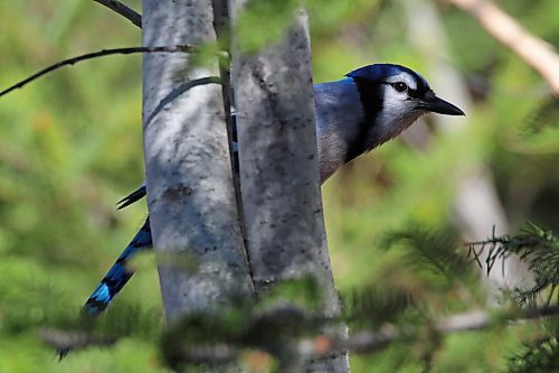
- depth reading for the blue jay: 855 millimeters.
